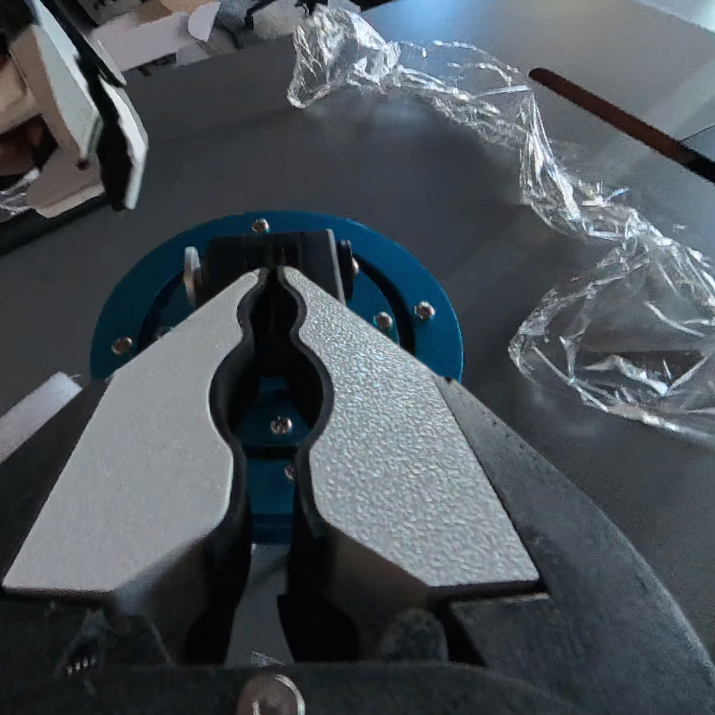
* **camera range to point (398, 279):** 19.7cm
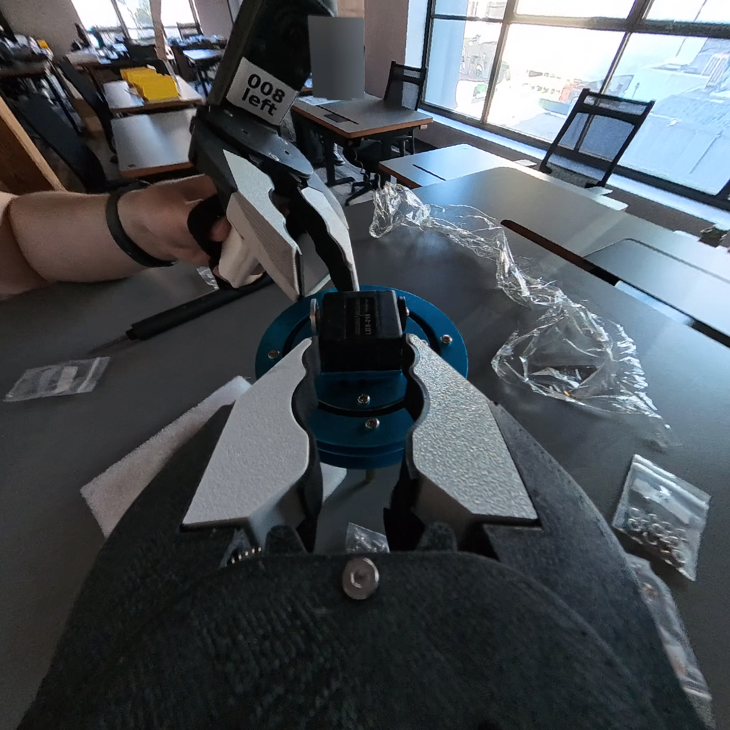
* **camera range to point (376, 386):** 16.0cm
